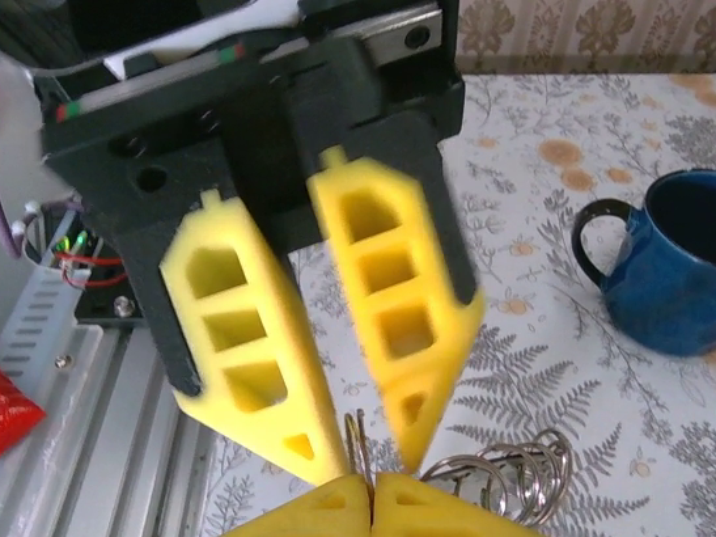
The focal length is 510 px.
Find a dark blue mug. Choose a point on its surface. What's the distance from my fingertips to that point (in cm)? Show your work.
Where the fingertips would meet: at (370, 500), depth: about 9.3 cm
Dark blue mug: at (695, 270), depth: about 26.8 cm
Ahead = object depth - fingertip depth = 26.8 - 9.3 = 17.5 cm
Right of the fingertips: about 17.5 cm
Down from the fingertips: about -5.4 cm
Straight-line distance = sqrt(ahead^2 + right^2 + down^2) = sqrt(17.5^2 + 17.5^2 + (-5.4)^2) = 25.3 cm
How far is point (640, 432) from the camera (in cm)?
29.5
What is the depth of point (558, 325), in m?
0.344
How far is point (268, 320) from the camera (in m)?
0.100
